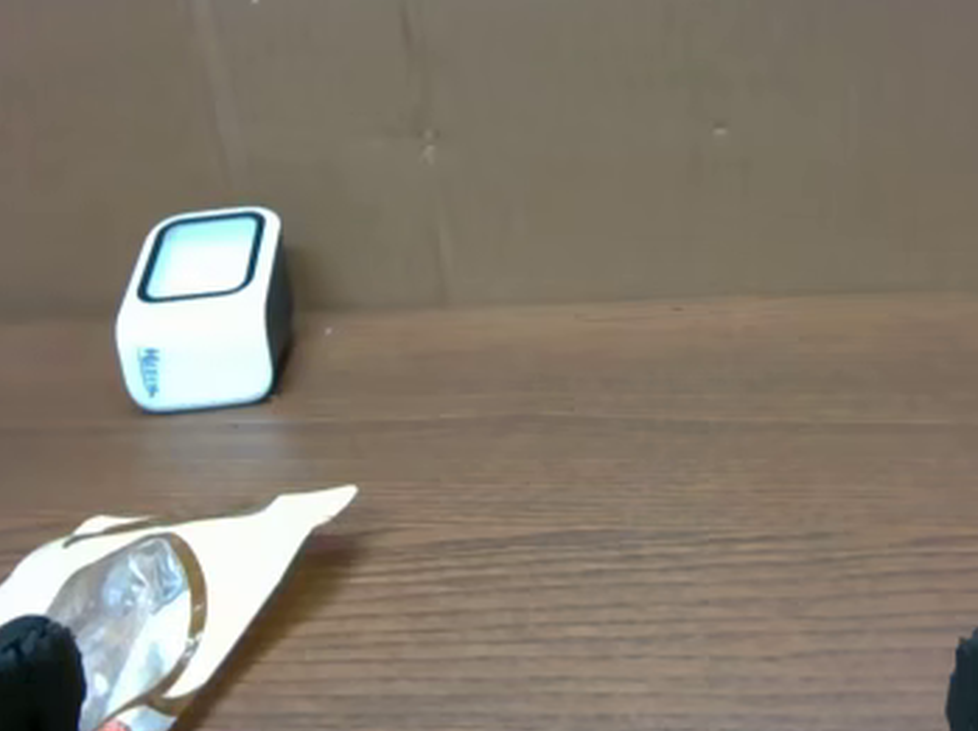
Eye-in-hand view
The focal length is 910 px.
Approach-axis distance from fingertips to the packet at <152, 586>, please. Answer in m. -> 0.194 m
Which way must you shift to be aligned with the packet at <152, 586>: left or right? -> left
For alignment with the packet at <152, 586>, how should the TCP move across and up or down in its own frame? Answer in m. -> left 0.138 m and down 0.155 m
